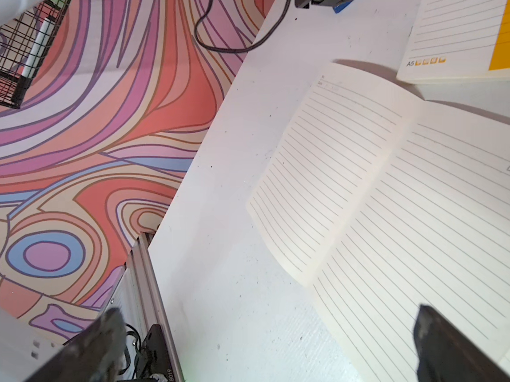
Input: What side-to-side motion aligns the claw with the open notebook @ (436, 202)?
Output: 12.9 cm right
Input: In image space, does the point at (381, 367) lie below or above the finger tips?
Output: below
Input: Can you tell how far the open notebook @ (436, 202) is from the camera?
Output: 23.7 cm
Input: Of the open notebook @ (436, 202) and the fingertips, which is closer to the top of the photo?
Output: the open notebook @ (436, 202)
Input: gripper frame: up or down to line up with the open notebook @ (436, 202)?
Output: down
